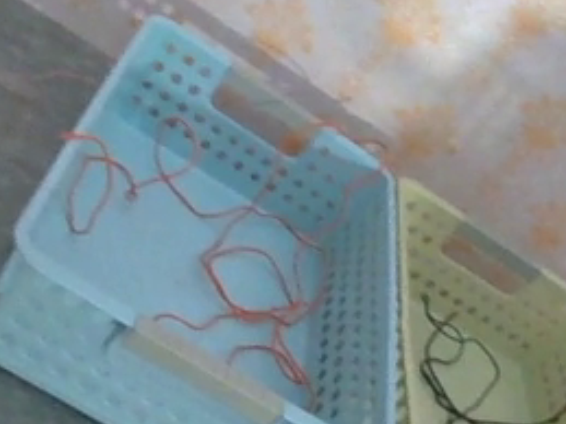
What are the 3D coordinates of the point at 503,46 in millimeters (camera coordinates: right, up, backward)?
(162, 121, -667)

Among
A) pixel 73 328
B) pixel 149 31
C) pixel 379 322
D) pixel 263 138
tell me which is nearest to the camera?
pixel 73 328

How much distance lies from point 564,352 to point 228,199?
0.979 ft

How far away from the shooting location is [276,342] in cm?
55.4

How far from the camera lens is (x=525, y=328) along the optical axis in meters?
0.714

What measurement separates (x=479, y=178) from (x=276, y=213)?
18.1 centimetres

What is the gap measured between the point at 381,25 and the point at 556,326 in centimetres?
27.8

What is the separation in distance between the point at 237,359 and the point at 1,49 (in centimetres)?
28.3

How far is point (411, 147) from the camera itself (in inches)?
28.19

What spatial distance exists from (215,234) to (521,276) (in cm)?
25.3

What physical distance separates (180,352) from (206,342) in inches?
5.60

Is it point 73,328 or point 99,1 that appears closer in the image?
point 73,328

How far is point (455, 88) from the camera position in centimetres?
68.7

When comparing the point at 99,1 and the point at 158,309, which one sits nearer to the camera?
the point at 158,309

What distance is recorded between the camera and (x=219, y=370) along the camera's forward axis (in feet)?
1.241

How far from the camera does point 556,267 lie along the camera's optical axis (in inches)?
30.08

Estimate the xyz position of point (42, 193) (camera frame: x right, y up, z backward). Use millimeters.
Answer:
(-110, 8, -390)

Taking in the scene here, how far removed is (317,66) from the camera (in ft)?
2.252

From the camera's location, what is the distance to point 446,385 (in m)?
0.640

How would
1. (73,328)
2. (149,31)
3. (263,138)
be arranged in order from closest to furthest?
(73,328) < (149,31) < (263,138)

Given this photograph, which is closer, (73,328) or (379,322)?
(73,328)

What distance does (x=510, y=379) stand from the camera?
70.5 cm

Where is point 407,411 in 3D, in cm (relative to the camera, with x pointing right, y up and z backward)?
(6.6, -10.6, -45.4)
